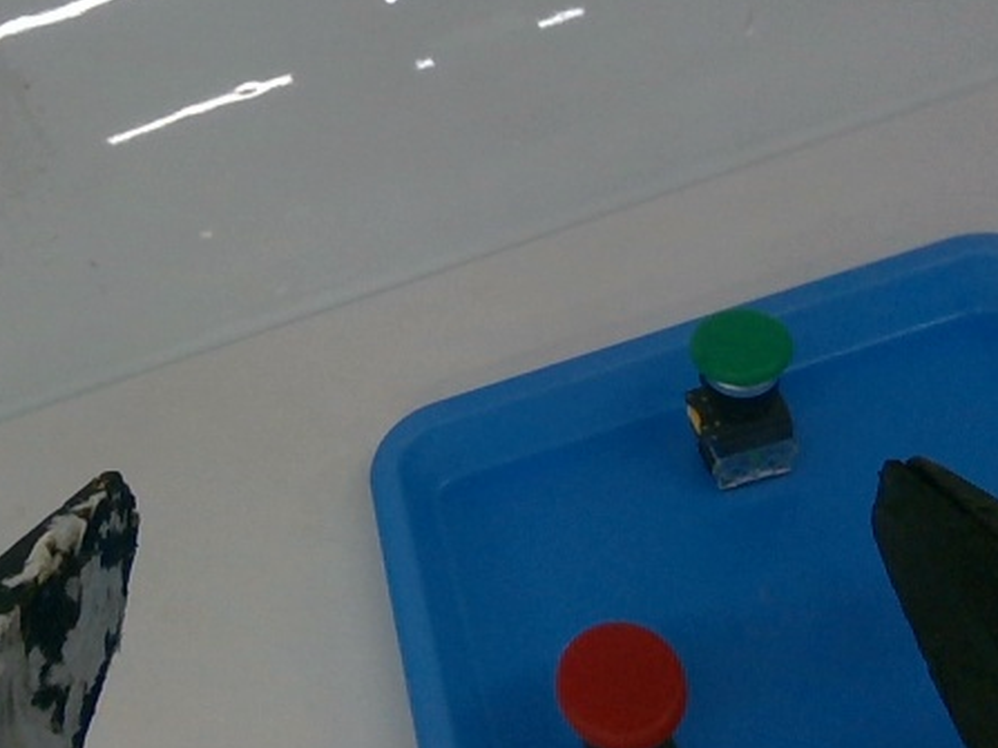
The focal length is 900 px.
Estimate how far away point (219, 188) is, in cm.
52.8
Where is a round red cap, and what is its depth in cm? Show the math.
Location: (619, 675)
Edge pixels: (557, 688), (686, 688)
Span in pixels = 686 - 557 = 129 px
True span ≈ 3.7 cm
Distance = focal length * true span / span in pixels = 900 * 3.7 / 129 = 25.8 cm
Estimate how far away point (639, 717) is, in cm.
25.3
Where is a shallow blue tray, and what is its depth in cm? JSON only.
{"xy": [550, 503], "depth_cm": 39.7}
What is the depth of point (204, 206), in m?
0.530
